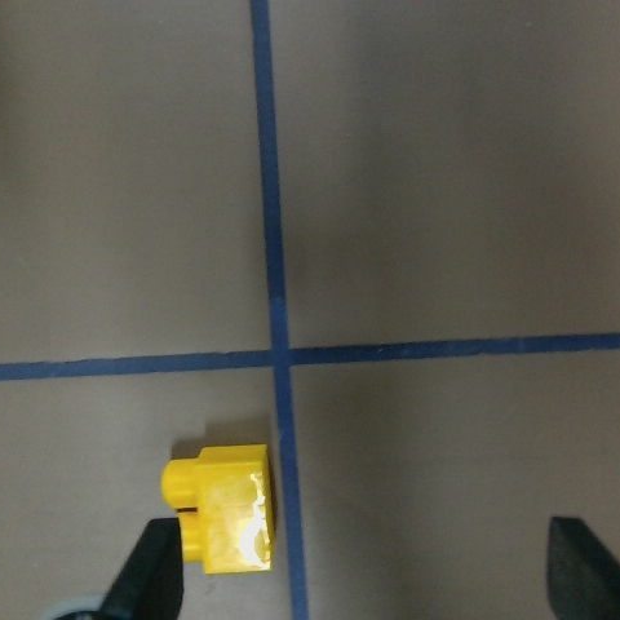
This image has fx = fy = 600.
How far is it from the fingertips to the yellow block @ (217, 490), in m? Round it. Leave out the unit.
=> 0.18
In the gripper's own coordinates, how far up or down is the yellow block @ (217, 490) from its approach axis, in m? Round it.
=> down 0.06
